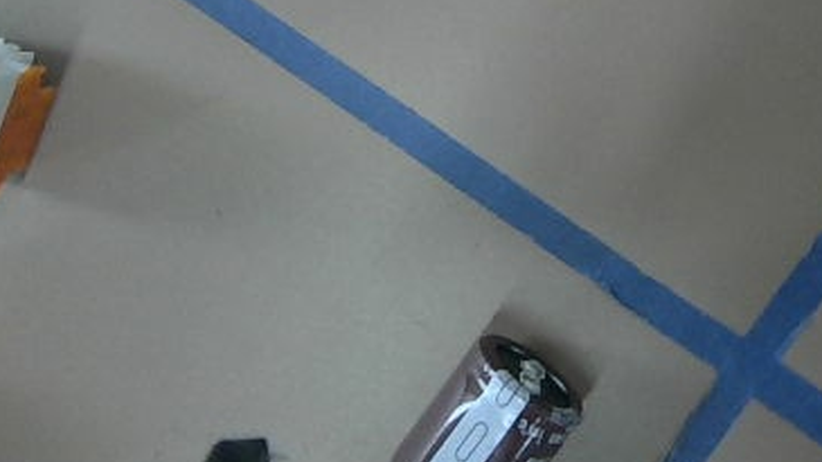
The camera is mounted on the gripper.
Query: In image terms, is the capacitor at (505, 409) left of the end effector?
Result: Yes.
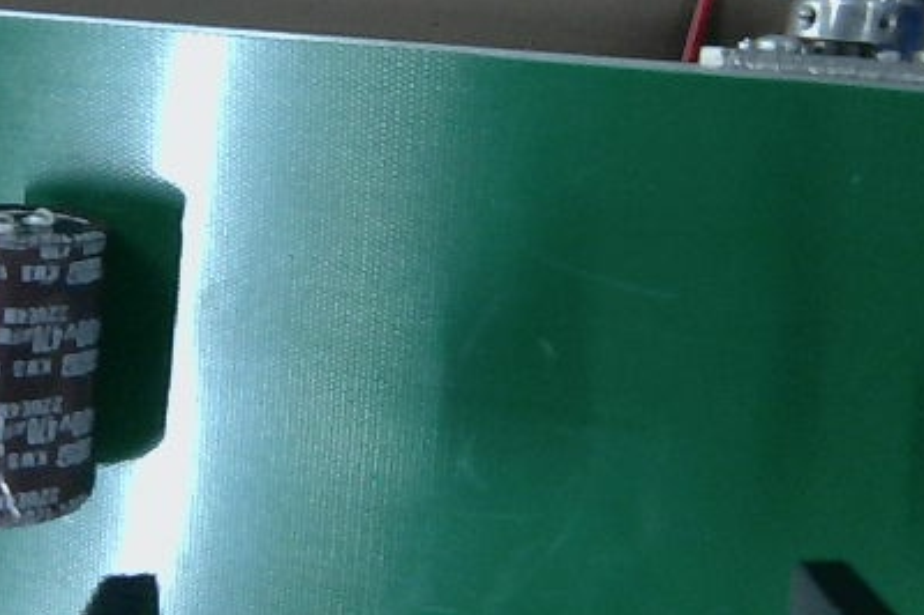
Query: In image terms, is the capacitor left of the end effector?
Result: Yes.
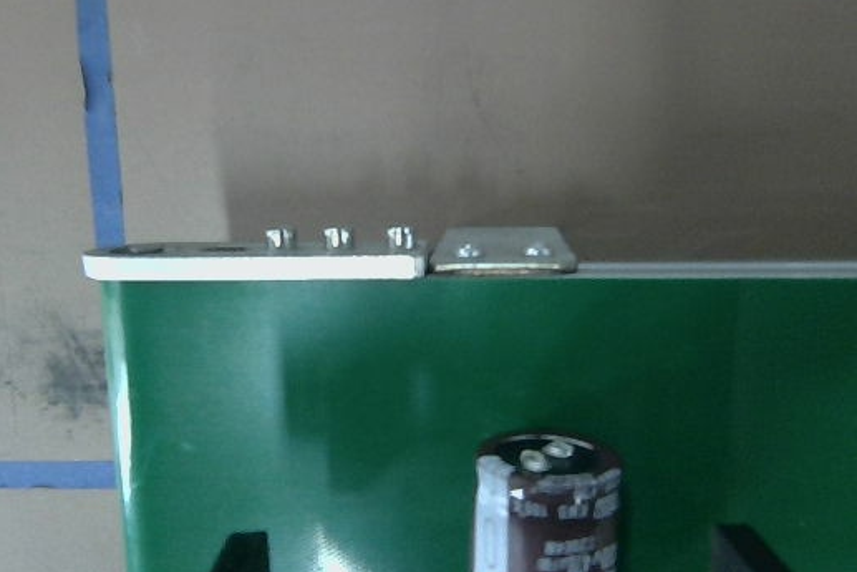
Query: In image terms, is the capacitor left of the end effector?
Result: No.
